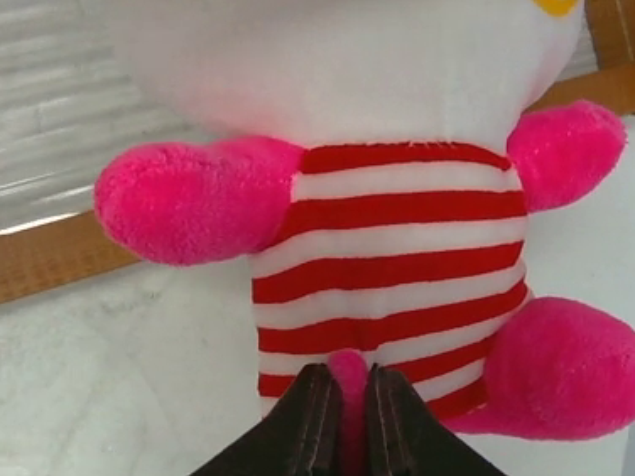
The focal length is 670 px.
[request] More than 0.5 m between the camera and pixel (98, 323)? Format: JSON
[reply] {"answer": false}
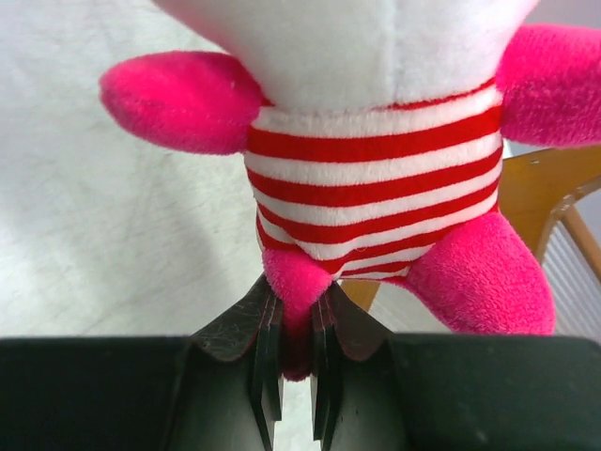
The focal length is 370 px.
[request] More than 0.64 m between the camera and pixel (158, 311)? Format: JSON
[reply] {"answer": false}
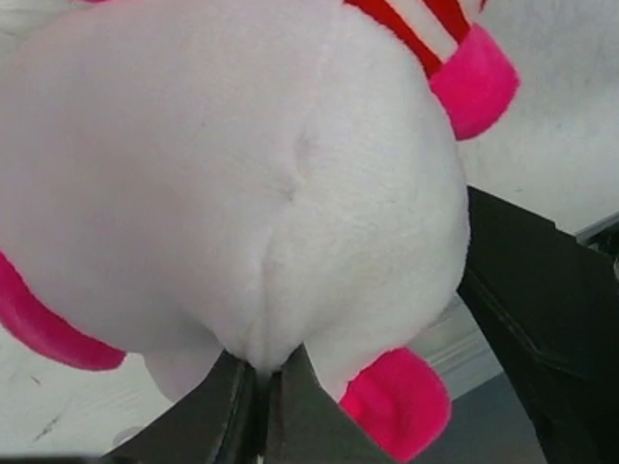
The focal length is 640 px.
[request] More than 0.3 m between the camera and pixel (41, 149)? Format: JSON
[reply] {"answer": false}
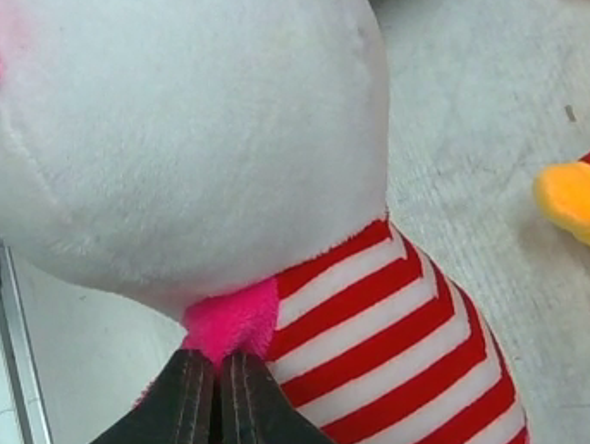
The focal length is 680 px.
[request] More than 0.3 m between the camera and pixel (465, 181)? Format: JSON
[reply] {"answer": true}
